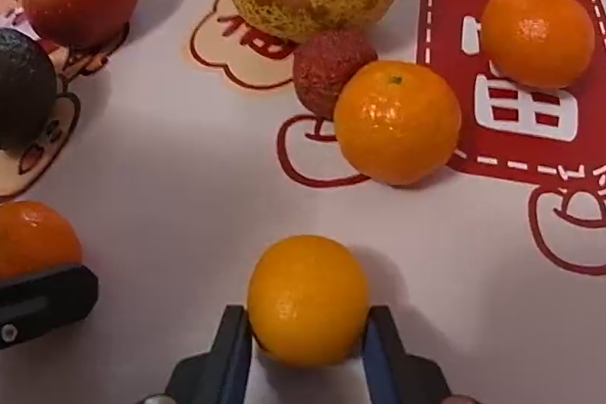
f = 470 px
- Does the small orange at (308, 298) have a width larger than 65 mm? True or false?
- False.
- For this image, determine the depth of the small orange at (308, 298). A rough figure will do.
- 11 cm.
